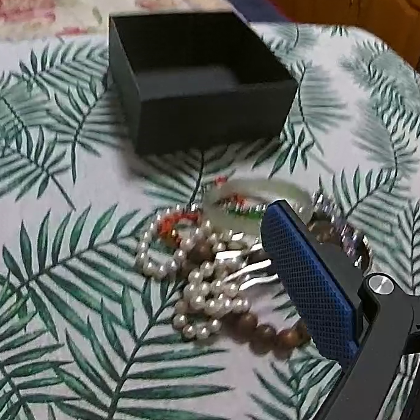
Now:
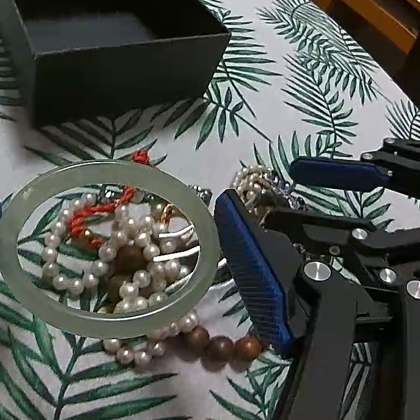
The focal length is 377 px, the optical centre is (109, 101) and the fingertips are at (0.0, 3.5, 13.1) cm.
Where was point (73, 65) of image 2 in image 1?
[171, 108]
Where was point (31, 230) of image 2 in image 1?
[130, 230]
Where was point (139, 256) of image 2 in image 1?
[208, 252]
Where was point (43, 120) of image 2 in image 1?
[146, 150]
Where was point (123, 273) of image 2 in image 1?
[194, 263]
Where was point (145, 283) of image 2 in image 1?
[209, 273]
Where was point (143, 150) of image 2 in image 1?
[224, 177]
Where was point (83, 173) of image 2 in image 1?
[174, 191]
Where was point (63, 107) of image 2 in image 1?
[163, 141]
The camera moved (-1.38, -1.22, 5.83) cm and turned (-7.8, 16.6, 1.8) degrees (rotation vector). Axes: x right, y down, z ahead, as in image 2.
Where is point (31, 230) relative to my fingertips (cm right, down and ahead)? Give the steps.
Same point in image 1: (130, 230)
Lens distortion: large, but it has little effect on this depth
Corrected for the turn = (130, 230) rotated by (7.8, -16.6, -1.8) degrees = (23, 178)
Disparity in y = 178 - 230 = -52 px
Pixels from centre = 178 - 101 = 77 px
Depth = (focal length · move down - pixels from centre · move ahead) / disparity = (377 · (-1.22) - 77 · 5.83) / (-52) = (-459.94 - 448.91) / (-52) = -908.85 / (-52) = 17.5 cm
Right of the camera ≈ -3.8 cm
Down from the camera ≈ 6.3 cm
From the fingertips = (right, down, depth) - fingertips = (-3.8, 6.3, 17.5) - (0.0, 3.5, 13.1) = (-3.8, 2.8, 4.4) cm
Between the fingers? no
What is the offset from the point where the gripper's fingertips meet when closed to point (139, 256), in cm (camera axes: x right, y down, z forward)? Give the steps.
Same point in image 1: (208, 252)
Lens distortion: large, but it has little effect on this depth
Corrected for the turn = (208, 252) rotated by (7.8, -16.6, -1.8) degrees = (98, 190)
Disparity in y = 190 - 256 = -66 px
Pixels from centre = 190 - 101 = 89 px
Depth = (focal length · move down - pixels from centre · move ahead) / disparity = (377 · (-1.22) - 89 · 5.83) / (-66) = (-459.94 - 518.87) / (-66) = -978.81 / (-66) = 14.8 cm
Right of the camera ≈ 1.3 cm
Down from the camera ≈ 6.5 cm
From the fingertips = (right, down, depth) - fingertips = (1.3, 6.5, 14.8) - (0.0, 3.5, 13.1) = (1.3, 3.0, 1.7) cm
Between the fingers? no
